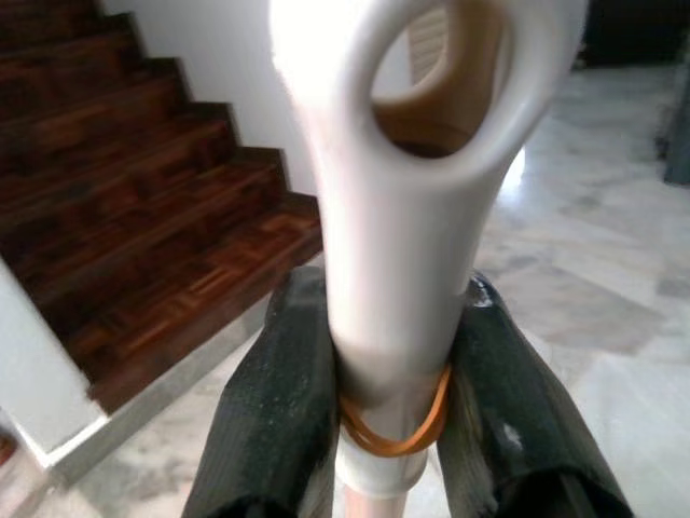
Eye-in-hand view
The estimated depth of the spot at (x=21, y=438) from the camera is 108.7 centimetres.
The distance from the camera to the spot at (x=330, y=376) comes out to 6.5 centimetres.
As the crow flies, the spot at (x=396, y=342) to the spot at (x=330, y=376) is 1.1 centimetres.
